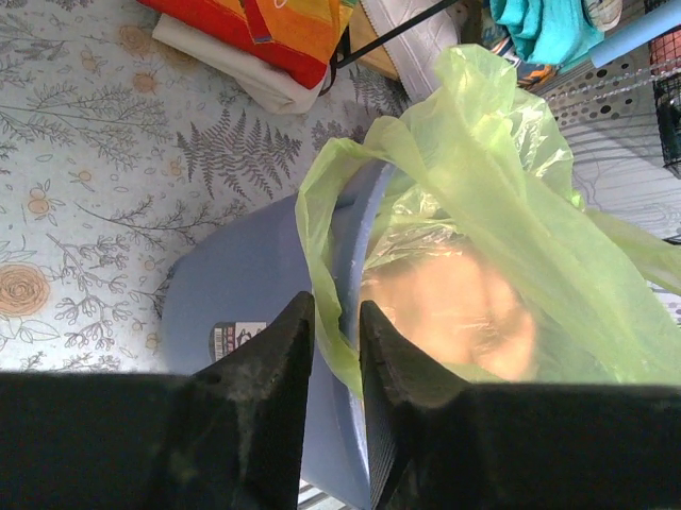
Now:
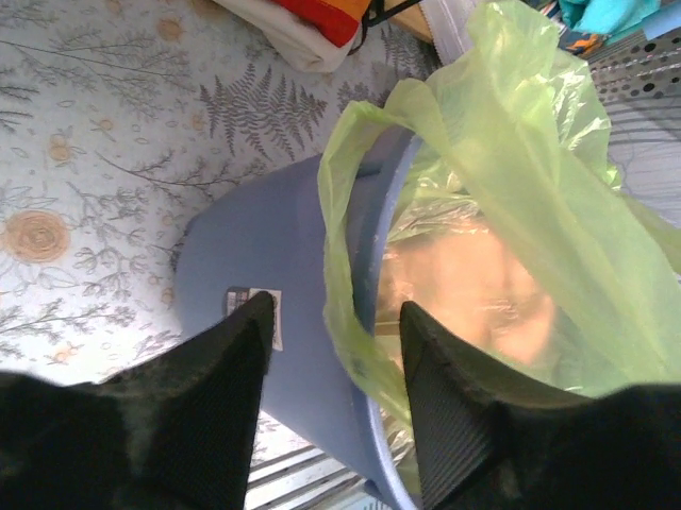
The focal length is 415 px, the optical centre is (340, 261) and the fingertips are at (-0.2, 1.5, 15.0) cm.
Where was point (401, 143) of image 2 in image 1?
[374, 175]
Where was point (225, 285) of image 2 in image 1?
[211, 321]
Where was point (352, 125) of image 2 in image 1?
[331, 161]
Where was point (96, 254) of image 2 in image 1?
[77, 304]
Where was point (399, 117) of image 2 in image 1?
[378, 151]
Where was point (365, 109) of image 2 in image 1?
[345, 146]
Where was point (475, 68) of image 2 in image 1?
[444, 105]
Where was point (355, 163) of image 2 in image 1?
[333, 195]
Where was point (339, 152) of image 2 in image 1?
[317, 185]
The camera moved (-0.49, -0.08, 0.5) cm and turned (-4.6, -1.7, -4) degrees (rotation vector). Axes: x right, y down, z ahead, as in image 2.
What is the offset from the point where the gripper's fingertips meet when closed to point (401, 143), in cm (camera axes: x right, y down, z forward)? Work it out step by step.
Match in image 1: (374, 175)
Lens distortion: small
Corrected for the turn = (374, 175) rotated by (4.6, 1.7, 4) degrees = (394, 142)
Shift in x = 394 - 401 = -7 px, too small to triangulate
Depth by eye ≈ 15.6 cm
Right of the camera = (x - centre x) * depth / focal length = (401 - 340) * 15.6 / 415 = 2.3 cm
Down from the camera = (y - centre y) * depth / focal length = (143 - 261) * 15.6 / 415 = -4.4 cm
From the fingertips = (right, down, depth) - fingertips = (2.3, -4.4, 15.6) - (-0.2, 1.5, 15.0) = (2.5, -5.9, 0.6) cm
Between the fingers? no
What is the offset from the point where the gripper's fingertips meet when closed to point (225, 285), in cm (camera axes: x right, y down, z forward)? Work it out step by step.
Match in image 1: (211, 321)
Lens distortion: small
Corrected for the turn = (211, 321) rotated by (4.6, 1.7, 4) degrees = (223, 278)
Shift in y = 278 - 285 = -7 px, too small to triangulate
Depth by eye ≈ 25.1 cm
Right of the camera = (x - centre x) * depth / focal length = (225 - 340) * 25.1 / 415 = -7.0 cm
Down from the camera = (y - centre y) * depth / focal length = (285 - 261) * 25.1 / 415 = 1.5 cm
From the fingertips = (right, down, depth) - fingertips = (-7.0, 1.5, 25.1) - (-0.2, 1.5, 15.0) = (-6.8, 0.0, 10.1) cm
Between the fingers? no
